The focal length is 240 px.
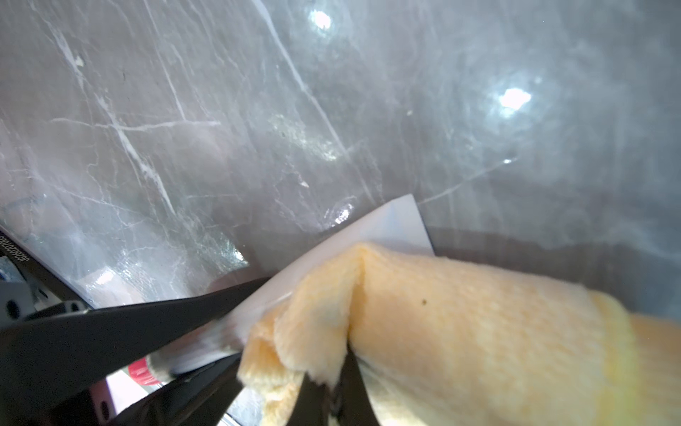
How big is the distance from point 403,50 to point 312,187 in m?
0.053

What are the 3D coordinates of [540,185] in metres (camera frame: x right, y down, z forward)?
(0.061, -0.006, 0.070)

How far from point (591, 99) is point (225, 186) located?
0.427ft

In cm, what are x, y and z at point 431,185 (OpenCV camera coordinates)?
(3.3, -0.8, 8.1)

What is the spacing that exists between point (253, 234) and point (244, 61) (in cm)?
7.0

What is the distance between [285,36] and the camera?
8.2cm

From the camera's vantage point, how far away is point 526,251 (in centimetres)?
7.7

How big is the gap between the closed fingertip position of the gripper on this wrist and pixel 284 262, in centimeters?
4.2

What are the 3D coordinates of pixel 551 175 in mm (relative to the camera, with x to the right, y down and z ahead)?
(63, -9, 69)

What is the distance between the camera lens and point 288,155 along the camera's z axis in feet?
0.318

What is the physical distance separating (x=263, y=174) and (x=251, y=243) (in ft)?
0.118

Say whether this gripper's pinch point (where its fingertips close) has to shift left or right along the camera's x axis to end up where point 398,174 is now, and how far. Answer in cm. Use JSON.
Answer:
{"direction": "right", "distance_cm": 2.2}

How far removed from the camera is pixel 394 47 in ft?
0.237

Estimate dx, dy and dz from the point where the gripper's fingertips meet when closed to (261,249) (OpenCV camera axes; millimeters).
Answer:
(-36, -32, 24)

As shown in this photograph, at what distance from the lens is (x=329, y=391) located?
6.8 centimetres

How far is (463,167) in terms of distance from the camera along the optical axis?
0.249ft

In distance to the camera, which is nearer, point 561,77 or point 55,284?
point 561,77

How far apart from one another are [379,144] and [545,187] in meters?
0.050

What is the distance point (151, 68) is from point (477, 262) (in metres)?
0.155

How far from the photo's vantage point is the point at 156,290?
16.8 centimetres

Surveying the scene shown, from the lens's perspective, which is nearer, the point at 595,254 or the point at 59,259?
the point at 595,254

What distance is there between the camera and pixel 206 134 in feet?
0.355

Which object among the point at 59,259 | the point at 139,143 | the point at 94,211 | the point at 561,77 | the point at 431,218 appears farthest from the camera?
the point at 59,259

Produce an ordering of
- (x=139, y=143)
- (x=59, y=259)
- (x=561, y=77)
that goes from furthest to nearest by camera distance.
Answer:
(x=59, y=259) → (x=139, y=143) → (x=561, y=77)

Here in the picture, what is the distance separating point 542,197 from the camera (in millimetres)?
71

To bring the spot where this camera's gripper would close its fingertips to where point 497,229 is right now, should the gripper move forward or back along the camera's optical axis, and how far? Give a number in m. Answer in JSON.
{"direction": "back", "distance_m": 0.017}
